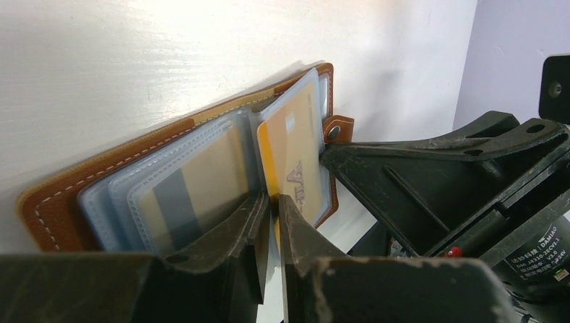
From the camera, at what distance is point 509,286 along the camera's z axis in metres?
0.20

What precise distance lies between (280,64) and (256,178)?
0.06 meters

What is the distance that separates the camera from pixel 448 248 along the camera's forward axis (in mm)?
170

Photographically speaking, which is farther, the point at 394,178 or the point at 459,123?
the point at 459,123

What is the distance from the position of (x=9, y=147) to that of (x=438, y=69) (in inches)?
17.97

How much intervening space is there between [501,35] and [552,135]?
53.0 centimetres

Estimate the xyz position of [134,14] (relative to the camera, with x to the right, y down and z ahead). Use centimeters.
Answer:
(-4.4, -4.3, 9.2)

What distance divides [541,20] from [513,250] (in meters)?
0.56

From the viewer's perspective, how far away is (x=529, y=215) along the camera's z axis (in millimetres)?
163

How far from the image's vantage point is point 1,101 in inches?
2.82

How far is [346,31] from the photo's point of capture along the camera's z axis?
0.645 ft

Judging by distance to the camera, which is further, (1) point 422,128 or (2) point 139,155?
(1) point 422,128

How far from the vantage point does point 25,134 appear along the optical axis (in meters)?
0.08

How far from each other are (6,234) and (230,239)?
0.183 feet

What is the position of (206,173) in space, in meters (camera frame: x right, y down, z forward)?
(-0.030, 0.005, 0.117)

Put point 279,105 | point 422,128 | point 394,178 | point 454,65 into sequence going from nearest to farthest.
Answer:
point 279,105 < point 394,178 < point 422,128 < point 454,65

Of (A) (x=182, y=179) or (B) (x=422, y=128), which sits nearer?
(A) (x=182, y=179)

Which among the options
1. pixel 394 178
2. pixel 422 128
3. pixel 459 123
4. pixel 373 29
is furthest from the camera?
pixel 459 123

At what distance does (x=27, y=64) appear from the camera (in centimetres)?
7.4

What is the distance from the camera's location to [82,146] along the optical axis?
0.09 m

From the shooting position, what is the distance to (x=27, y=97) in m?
0.07

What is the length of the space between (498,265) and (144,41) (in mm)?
217

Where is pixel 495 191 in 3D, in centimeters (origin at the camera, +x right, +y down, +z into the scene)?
(11.4, 1.6, 16.9)
